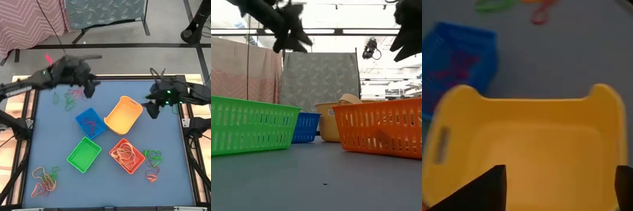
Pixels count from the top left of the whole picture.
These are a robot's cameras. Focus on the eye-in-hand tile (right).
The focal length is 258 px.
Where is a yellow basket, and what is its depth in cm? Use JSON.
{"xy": [521, 166], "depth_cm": 33.4}
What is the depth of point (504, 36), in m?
0.439
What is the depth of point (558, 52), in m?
0.404
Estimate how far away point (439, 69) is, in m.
0.413
